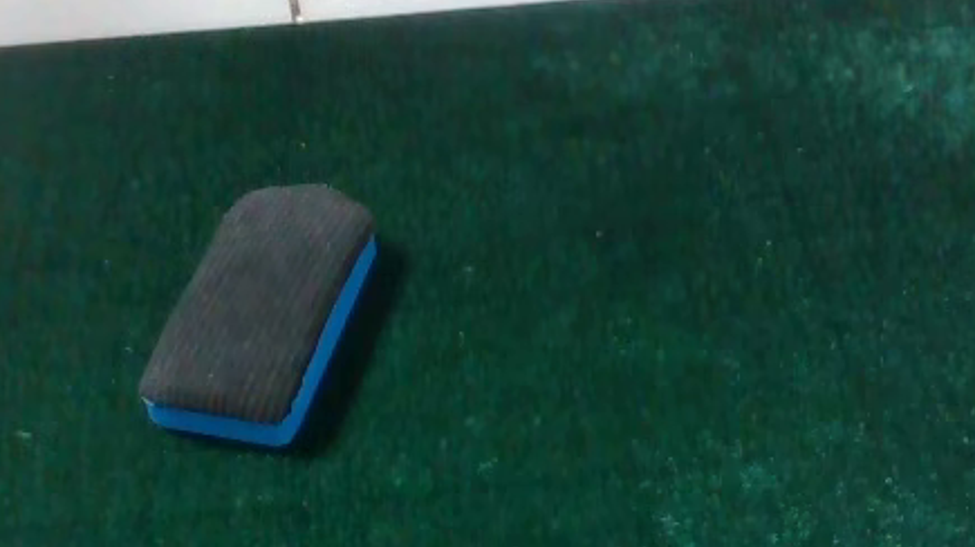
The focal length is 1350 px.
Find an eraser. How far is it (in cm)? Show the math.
Position in the image: (258, 317)
Edge pixels: (190, 282), (336, 347)
Size in the image = sqrt((336 - 190)^2 + (347 - 282)^2) = 160 px
Actual size ≈ 5.8 cm
Depth = focal length * actual size / size in the image = 1350 * 5.8 / 160 = 48.9 cm
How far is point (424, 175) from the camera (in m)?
0.577
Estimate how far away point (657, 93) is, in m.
0.608
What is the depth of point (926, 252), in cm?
53.6
